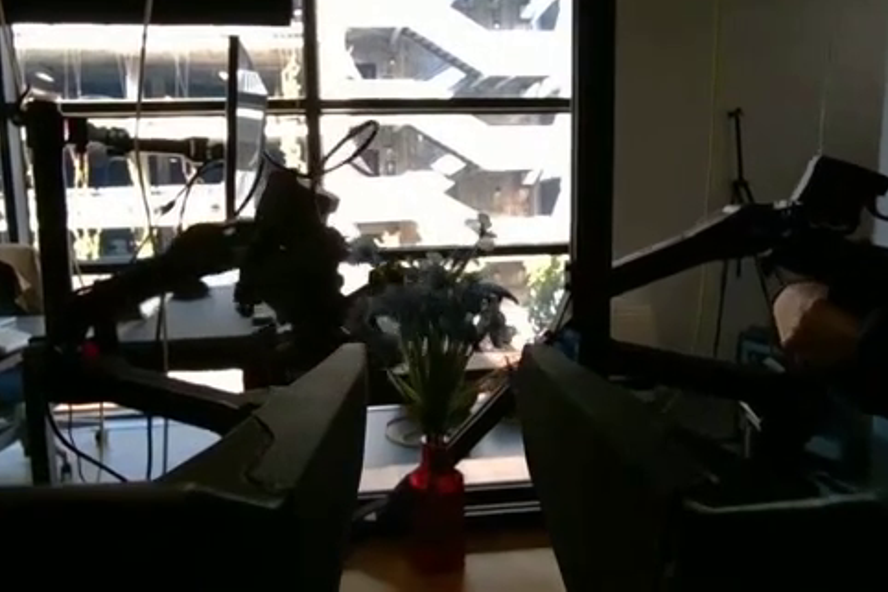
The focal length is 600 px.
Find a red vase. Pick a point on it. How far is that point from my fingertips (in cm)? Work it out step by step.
Where the fingertips would meet: at (447, 369), depth ~ 11.0 cm
Red vase: at (433, 480), depth ~ 64.3 cm
Ahead = object depth - fingertip depth = 64.3 - 11.0 = 53.3 cm
Right of the fingertips ~ 3.5 cm
Down from the fingertips ~ 21.3 cm
Straight-line distance = sqrt(ahead**2 + right**2 + down**2) = sqrt(53.3**2 + 3.5**2 + 21.3**2) = 57.5 cm
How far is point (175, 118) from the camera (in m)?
3.127
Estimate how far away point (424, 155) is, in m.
3.400
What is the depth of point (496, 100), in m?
3.386
